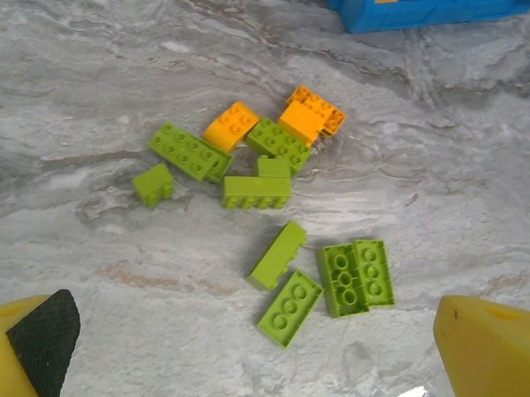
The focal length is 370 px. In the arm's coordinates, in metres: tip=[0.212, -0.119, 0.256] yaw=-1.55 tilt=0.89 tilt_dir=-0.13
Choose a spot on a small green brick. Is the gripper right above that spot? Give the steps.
Small green brick: at (283, 319)
Spot straight below the gripper: (198, 336)
Offset right in the image ≈ 0.074 m
Offset up in the image ≈ 0.014 m
Image right, in the arm's axes = (cos(yaw), sin(yaw)) = (cos(-1.55), sin(-1.55)) = (0.021, -1.000)
Image up, in the arm's axes = (-sin(yaw), cos(yaw)) = (1.000, 0.021)
Move = offset right × image right + offset up × image up = 0.074 × (0.021, -1.000) + 0.014 × (1.000, 0.021) = (0.016, -0.074) m
Goal = tip + move = (0.212, -0.119) + (0.016, -0.074) = (0.228, -0.193) m
Length of the move = √(0.016² + (-0.074)²) = 0.076 m
Lined up (within 0.02 m)? 0.076 ≥ 0.02, so no
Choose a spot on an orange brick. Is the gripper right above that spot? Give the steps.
Orange brick: at (235, 123)
Spot straight below the gripper: (198, 336)
Offset right in the image ≈ 0.026 m
Offset up in the image ≈ 0.204 m
Image right, in the arm's axes = (cos(yaw), sin(yaw)) = (cos(-1.55), sin(-1.55)) = (0.021, -1.000)
Image up, in the arm's axes = (-sin(yaw), cos(yaw)) = (1.000, 0.021)
Move = offset right × image right + offset up × image up = 0.026 × (0.021, -1.000) + 0.204 × (1.000, 0.021) = (0.205, -0.022) m
Goal = tip + move = (0.212, -0.119) + (0.205, -0.022) = (0.417, -0.141) m
Length of the move = √(0.205² + (-0.022)²) = 0.206 m
Lined up (within 0.02 m)? 0.206 ≥ 0.02, so no
